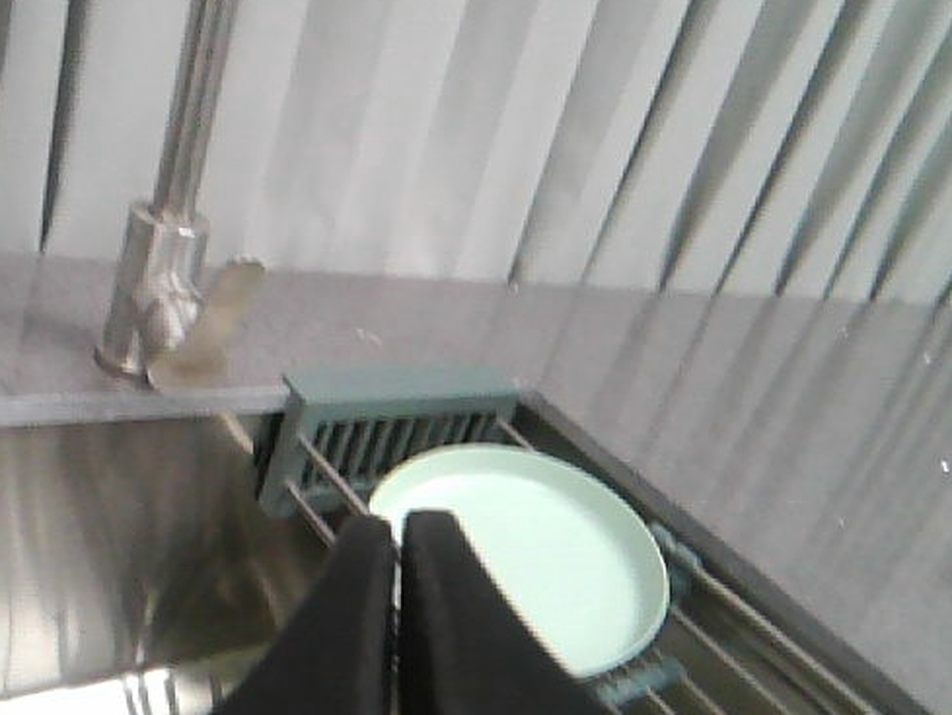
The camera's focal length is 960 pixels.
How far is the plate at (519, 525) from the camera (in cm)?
59.2
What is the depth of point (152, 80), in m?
0.632
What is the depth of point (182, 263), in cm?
52.3
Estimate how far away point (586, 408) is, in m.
0.720
